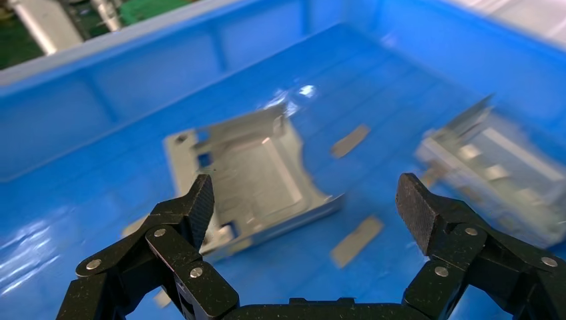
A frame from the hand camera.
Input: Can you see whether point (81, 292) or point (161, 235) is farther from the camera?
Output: point (161, 235)
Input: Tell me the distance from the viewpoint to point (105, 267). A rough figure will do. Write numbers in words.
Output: nine centimetres
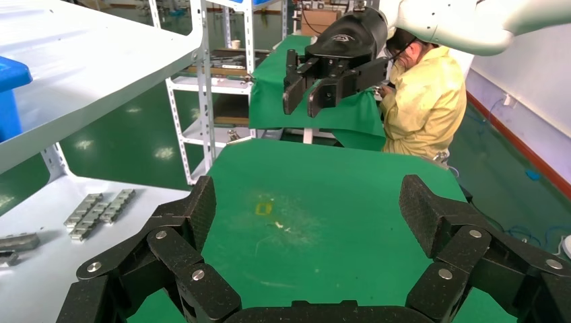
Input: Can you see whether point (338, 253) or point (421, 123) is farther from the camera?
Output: point (421, 123)
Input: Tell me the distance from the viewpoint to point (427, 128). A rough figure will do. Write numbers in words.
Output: one hundred thirty-five centimetres
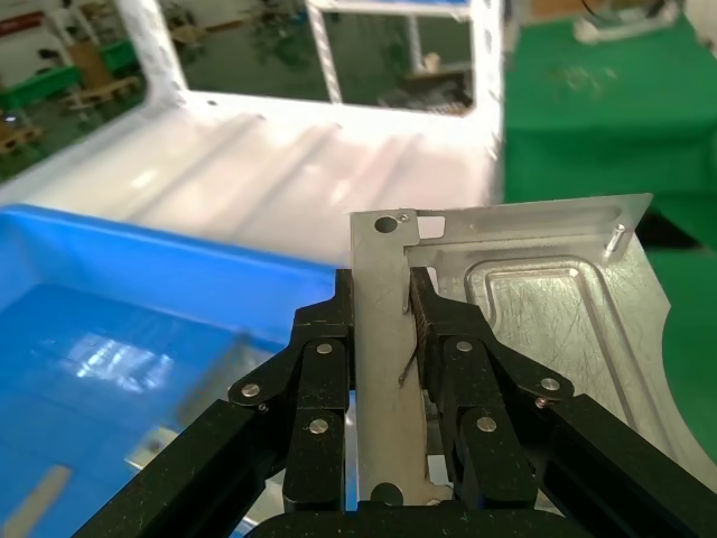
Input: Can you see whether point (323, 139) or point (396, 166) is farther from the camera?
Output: point (323, 139)
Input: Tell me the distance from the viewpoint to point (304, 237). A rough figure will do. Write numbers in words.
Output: fifty-one centimetres
